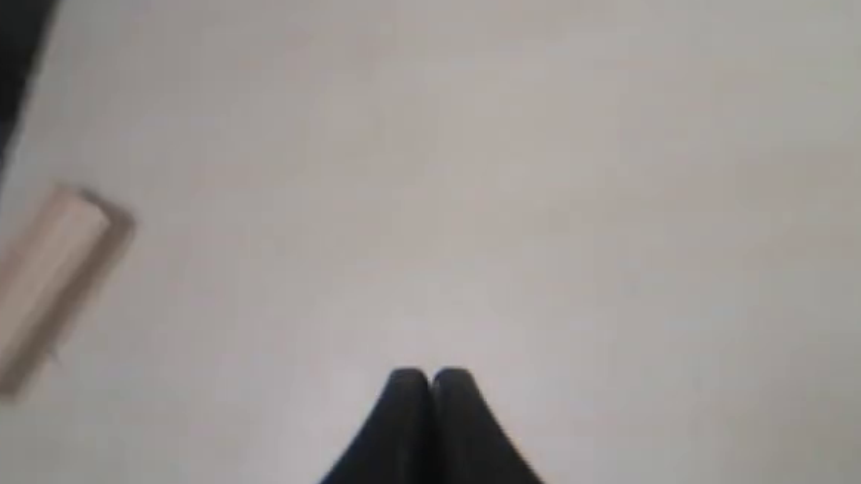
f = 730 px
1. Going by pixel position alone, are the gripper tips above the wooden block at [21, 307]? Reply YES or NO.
NO.
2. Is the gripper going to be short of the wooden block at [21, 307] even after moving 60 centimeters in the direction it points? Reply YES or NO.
NO.
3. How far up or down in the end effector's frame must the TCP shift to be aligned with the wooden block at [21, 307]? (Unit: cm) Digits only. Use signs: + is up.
-9.8
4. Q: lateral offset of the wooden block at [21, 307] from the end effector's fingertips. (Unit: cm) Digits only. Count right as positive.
-20.7
